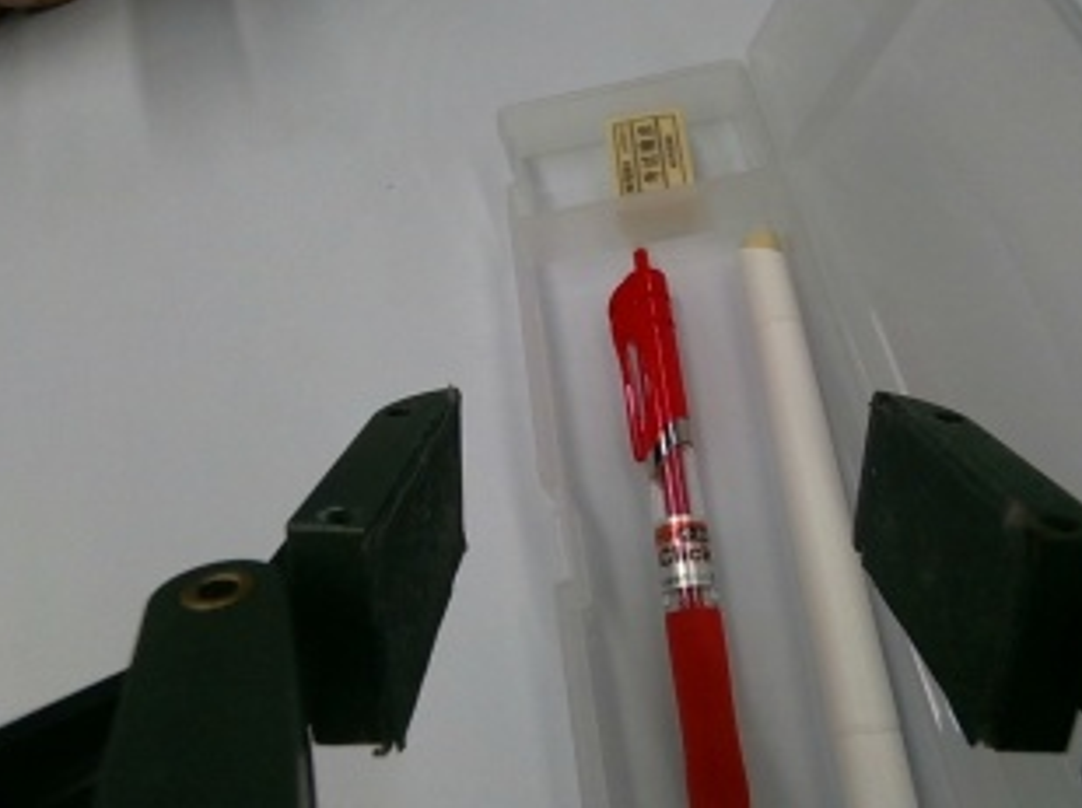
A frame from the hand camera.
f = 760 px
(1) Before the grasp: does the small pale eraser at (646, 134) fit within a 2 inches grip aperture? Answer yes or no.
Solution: Yes.
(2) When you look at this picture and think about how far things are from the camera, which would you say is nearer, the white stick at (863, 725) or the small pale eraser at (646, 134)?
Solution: Closer: the white stick
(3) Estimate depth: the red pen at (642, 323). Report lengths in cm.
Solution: I'd say 18.8 centimetres.
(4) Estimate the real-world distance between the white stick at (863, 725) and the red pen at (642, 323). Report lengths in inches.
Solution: About 3.9 inches, straight-line.
